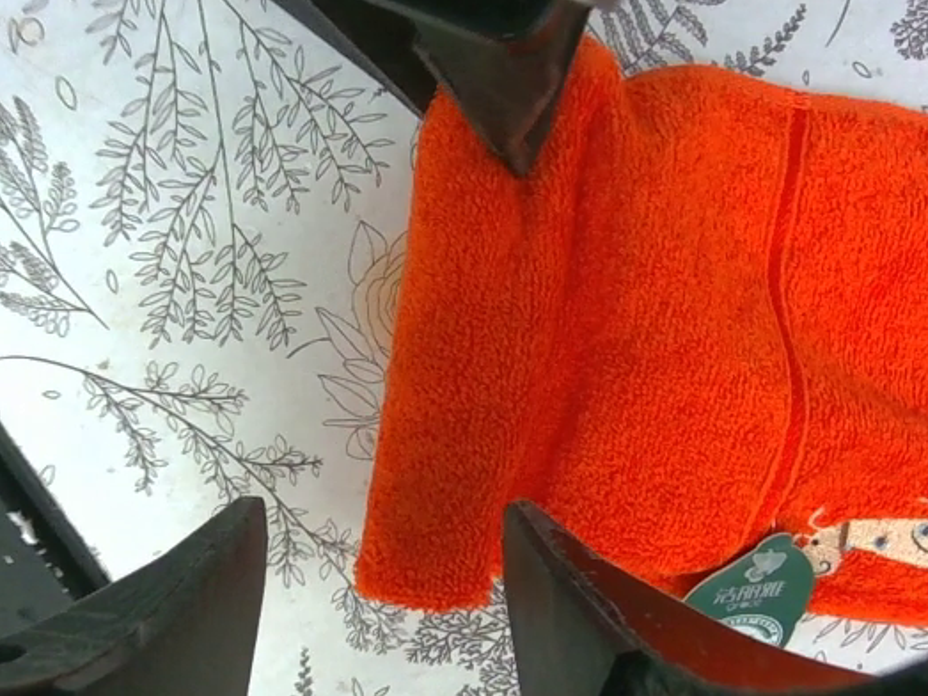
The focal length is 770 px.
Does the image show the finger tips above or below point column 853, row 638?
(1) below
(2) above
2
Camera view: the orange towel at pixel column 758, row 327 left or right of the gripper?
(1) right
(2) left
1
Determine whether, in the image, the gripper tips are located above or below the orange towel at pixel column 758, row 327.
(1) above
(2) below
2
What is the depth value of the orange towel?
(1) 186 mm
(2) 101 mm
1
